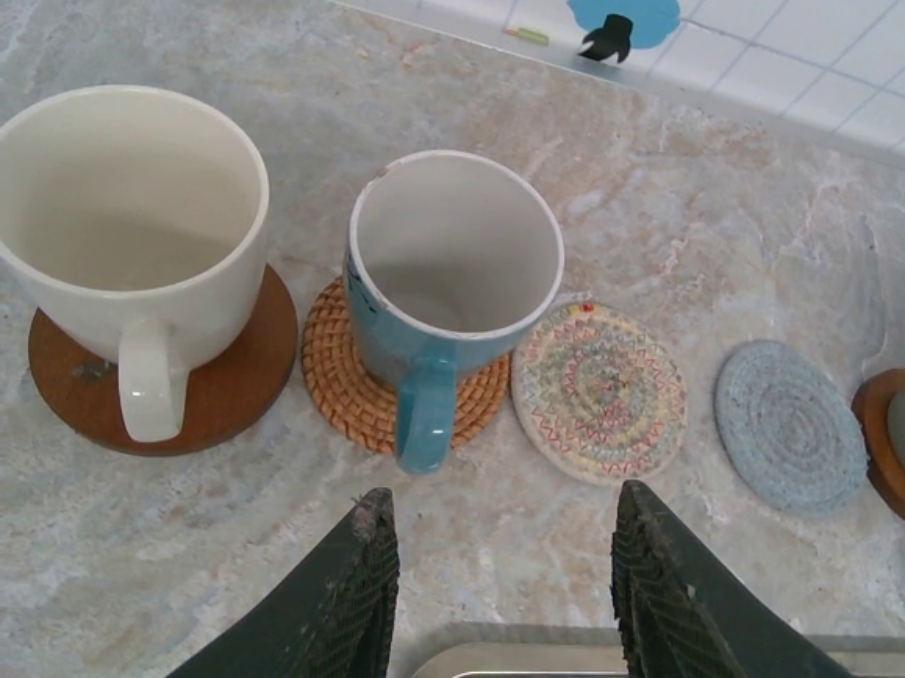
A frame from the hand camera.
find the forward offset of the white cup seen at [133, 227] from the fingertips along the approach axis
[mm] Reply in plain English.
The white cup seen at [133, 227] is 170 mm ahead.

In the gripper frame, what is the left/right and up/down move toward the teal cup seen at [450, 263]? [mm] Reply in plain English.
To line the gripper up with the teal cup seen at [450, 263] in its own frame, it should move 25 mm left and 45 mm down.

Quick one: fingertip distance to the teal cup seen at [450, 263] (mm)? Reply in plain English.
About 209 mm.

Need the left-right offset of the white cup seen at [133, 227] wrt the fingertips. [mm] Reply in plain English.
Roughly 155 mm left for the white cup seen at [133, 227].

